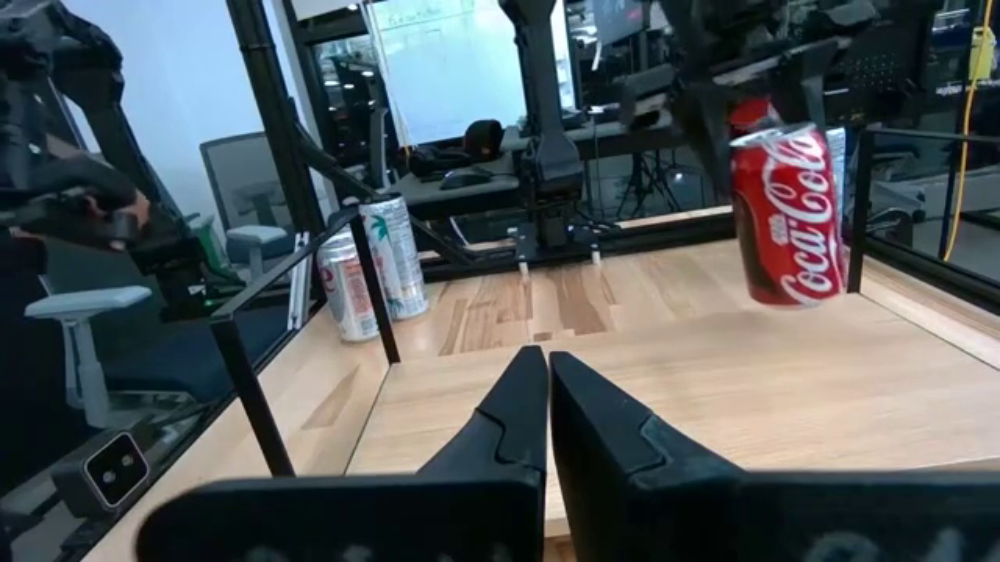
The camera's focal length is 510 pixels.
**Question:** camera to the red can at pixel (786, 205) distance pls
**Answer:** 34.7 centimeters

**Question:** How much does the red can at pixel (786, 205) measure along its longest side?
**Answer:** 12.6 centimeters

